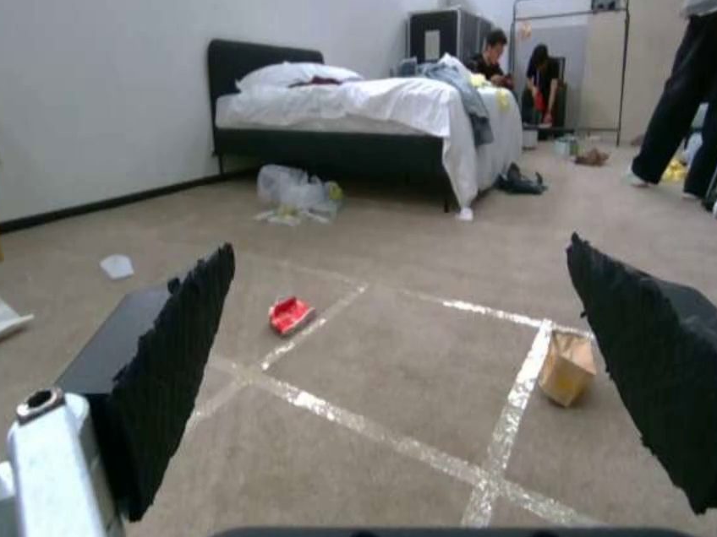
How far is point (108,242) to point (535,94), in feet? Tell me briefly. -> 16.8 feet or so.
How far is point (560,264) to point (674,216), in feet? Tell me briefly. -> 3.4 feet or so.
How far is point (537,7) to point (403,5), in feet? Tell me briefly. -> 5.9 feet or so.
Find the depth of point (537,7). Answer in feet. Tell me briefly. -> About 17.6 feet.
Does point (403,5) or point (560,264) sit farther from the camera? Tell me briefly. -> The farther one is point (403,5).
